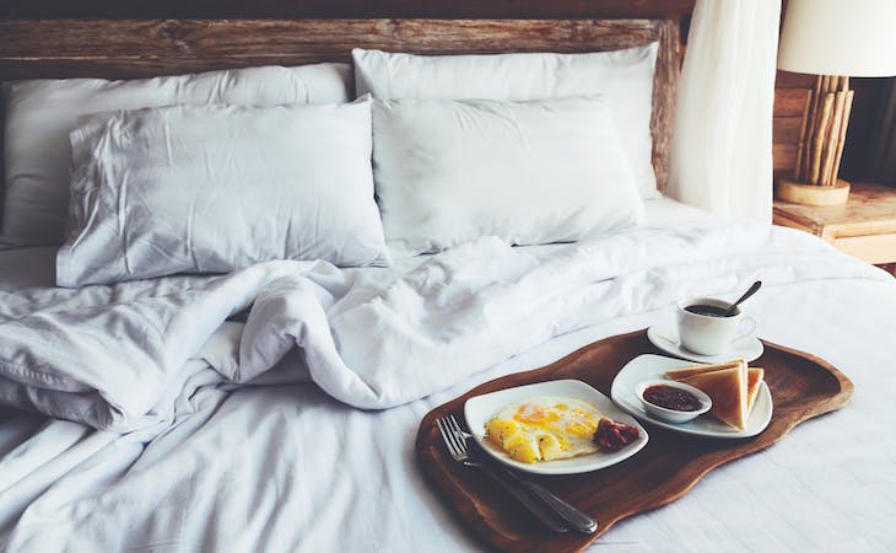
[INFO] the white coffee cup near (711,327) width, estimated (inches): 4.1
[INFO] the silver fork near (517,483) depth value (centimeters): 99.0
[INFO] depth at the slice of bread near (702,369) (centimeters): 115.7
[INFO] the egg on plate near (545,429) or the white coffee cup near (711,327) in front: egg on plate
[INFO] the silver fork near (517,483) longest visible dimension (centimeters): 20.2
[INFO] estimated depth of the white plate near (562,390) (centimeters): 115.9
